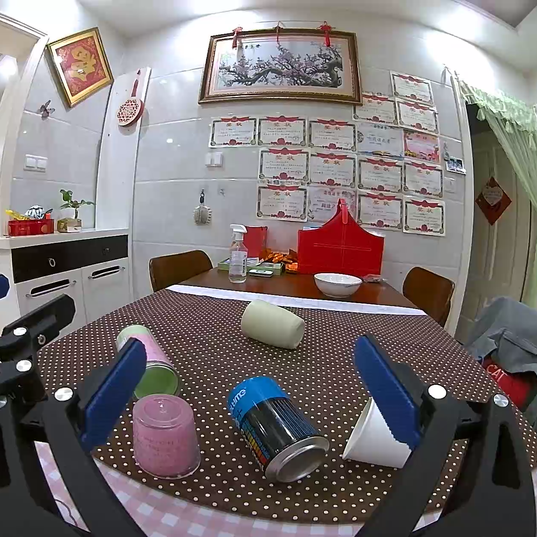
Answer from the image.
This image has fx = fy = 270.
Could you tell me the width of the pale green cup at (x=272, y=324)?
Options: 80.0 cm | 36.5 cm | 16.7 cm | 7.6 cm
7.6 cm
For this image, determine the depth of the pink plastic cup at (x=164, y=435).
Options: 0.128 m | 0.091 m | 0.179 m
0.179 m
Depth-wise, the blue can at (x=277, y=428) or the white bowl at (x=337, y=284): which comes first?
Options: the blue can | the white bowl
the blue can
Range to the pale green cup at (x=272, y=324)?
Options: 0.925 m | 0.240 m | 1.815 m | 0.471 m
0.471 m
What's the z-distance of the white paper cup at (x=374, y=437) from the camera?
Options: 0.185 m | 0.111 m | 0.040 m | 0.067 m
0.185 m
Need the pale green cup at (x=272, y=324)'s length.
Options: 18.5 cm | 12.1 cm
12.1 cm
